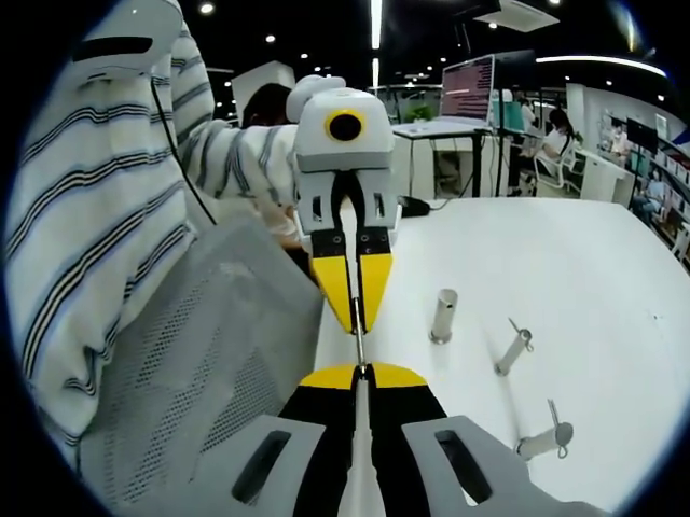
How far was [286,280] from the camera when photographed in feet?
0.905

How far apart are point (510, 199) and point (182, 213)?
66.8cm

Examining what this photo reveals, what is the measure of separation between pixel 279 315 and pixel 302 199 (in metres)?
0.147

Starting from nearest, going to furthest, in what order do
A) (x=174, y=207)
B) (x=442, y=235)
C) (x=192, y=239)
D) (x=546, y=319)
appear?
(x=174, y=207)
(x=192, y=239)
(x=546, y=319)
(x=442, y=235)

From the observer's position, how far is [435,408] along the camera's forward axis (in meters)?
0.063

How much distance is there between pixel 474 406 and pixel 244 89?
463.2 centimetres

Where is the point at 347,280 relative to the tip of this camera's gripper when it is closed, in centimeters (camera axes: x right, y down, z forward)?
(-0.9, -5.1, 0.9)

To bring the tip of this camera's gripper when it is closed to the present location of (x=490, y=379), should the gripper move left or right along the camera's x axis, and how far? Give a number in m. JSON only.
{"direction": "right", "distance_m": 0.128}

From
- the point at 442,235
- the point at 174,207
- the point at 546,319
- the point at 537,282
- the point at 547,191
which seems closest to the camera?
the point at 174,207

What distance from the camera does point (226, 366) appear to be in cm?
17.3

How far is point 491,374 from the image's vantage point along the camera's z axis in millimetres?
181

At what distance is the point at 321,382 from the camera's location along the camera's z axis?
0.086 meters

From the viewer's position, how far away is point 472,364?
7.67 inches

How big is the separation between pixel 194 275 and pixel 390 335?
0.214 metres

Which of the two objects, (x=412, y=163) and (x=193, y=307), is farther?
(x=412, y=163)

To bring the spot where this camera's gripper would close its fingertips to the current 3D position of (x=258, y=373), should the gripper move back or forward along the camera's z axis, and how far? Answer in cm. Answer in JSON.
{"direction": "forward", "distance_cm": 7.1}

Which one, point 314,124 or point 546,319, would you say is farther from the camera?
point 546,319

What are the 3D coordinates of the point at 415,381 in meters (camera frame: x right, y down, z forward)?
(0.025, 0.050, 0.084)

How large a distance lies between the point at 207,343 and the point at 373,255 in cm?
16.8

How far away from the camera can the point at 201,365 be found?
15.3cm

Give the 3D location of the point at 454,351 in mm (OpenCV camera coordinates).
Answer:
(103, 94, 212)

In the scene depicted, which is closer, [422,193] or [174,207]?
[174,207]

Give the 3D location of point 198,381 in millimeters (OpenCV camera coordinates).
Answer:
(-136, 103, 143)

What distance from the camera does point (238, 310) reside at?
209 millimetres

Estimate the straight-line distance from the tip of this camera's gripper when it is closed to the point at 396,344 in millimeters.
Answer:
118

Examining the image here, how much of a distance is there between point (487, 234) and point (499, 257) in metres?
0.076

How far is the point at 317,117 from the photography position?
13.3 centimetres
